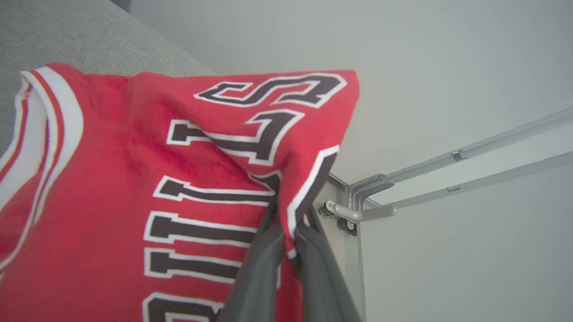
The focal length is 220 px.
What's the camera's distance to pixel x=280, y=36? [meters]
Pixel x=280, y=36 sits about 0.465 meters away.
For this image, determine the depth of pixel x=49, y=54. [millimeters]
Roughly 188 millimeters from the viewpoint.
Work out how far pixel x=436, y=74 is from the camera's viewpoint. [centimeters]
Depth: 49.2 centimeters.
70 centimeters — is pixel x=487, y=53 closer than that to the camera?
Yes
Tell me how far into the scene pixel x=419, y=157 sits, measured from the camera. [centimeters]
70.3 centimeters from the camera.
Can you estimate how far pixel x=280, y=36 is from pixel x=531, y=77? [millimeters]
Best guess: 567 millimeters.
